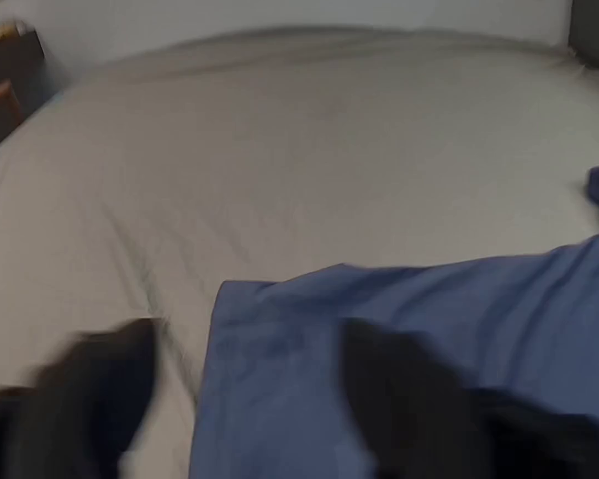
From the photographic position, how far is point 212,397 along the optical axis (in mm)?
211

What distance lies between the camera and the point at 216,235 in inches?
12.57

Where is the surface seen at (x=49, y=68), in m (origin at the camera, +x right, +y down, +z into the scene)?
(-1.041, -0.689, 0.884)

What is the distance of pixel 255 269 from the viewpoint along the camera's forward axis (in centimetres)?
29.1

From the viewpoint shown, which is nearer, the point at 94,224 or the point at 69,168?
the point at 94,224

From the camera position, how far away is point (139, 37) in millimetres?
862

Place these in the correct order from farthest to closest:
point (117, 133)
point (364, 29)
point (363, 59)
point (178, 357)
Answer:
point (364, 29)
point (363, 59)
point (117, 133)
point (178, 357)

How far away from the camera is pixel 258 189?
0.368 m

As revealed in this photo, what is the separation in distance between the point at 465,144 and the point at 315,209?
0.862 feet

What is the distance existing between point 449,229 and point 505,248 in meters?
0.067

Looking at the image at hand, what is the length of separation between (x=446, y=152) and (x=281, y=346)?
33.9cm

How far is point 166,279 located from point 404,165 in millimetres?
311

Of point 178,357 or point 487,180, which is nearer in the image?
point 178,357

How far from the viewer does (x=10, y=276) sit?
0.893 ft

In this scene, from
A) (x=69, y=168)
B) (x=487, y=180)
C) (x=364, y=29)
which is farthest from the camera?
(x=364, y=29)

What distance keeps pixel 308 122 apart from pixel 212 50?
55.1 cm

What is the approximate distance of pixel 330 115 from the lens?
0.482 metres

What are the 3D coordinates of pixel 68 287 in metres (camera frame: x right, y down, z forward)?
(-0.240, 0.061, 0.271)

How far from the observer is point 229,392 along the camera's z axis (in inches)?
8.43

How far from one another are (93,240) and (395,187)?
364mm

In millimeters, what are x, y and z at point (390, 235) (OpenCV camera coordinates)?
(92, -2, 312)

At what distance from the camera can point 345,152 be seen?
41.0 centimetres

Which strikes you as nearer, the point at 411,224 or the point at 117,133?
the point at 411,224
